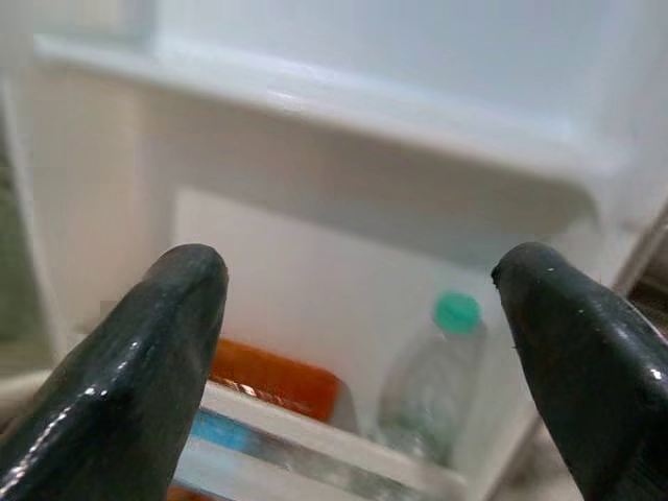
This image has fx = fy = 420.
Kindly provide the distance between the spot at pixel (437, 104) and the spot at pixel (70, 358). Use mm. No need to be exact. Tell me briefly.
~251mm

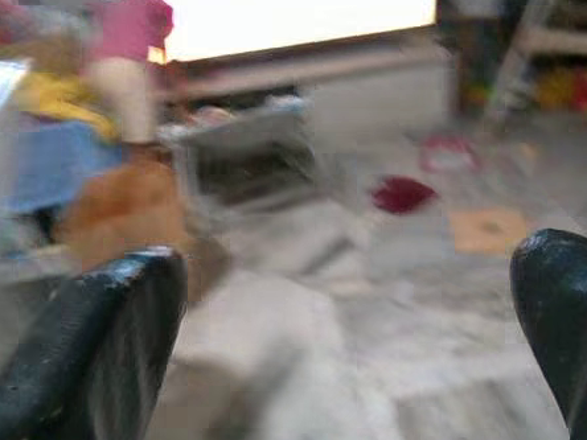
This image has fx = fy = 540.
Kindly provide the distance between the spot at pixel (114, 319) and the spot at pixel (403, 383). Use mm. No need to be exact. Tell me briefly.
~1096mm

